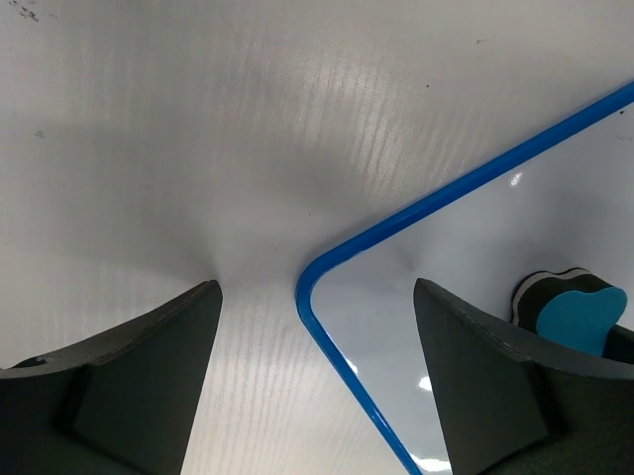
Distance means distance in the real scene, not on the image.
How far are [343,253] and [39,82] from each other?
11.1 centimetres

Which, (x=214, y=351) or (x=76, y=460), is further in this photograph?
(x=214, y=351)

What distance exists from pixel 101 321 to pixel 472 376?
0.435 feet

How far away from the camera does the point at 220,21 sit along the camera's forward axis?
0.114 meters

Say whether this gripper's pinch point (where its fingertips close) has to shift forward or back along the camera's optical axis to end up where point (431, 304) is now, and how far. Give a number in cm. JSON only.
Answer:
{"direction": "back", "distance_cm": 2.0}

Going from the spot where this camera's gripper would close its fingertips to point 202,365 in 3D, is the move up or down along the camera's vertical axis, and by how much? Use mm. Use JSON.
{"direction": "down", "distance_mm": 25}

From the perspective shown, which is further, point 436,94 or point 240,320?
point 240,320

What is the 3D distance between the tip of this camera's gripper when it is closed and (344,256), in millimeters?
17

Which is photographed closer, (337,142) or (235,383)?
(337,142)

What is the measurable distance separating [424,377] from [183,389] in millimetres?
113

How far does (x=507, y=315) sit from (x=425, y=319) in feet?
0.191

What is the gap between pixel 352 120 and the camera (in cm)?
13.0

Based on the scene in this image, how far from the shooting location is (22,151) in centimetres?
12.1

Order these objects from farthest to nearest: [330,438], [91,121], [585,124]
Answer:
[330,438] → [585,124] → [91,121]

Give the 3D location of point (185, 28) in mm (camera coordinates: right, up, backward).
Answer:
(-39, 64, -113)

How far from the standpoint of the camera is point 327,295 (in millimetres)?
156

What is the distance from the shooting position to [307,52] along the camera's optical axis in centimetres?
12.0

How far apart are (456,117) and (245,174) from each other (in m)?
0.075

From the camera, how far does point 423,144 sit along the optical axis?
0.448 ft

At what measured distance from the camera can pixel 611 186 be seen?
151 millimetres

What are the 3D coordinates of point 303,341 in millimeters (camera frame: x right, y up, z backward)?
(-7, -41, -164)

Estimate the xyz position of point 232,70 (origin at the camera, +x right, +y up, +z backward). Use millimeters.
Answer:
(-27, 54, -119)

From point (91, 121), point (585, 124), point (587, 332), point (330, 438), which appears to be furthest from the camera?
point (330, 438)

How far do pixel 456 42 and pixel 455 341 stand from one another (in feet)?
0.308

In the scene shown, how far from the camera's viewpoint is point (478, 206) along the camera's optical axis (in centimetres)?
14.8

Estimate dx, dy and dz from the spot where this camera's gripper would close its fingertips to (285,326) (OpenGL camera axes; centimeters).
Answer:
(-1.2, -1.7, -1.0)

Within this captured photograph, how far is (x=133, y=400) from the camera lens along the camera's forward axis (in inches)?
3.31
